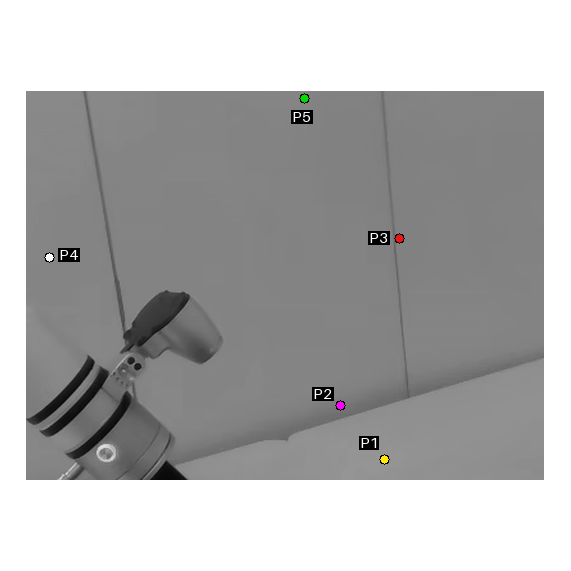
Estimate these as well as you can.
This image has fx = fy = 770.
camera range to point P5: 96.2 cm.
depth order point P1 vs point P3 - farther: Point P3.
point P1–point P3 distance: 32.3 cm.
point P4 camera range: 84.1 cm.
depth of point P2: 104.2 cm.
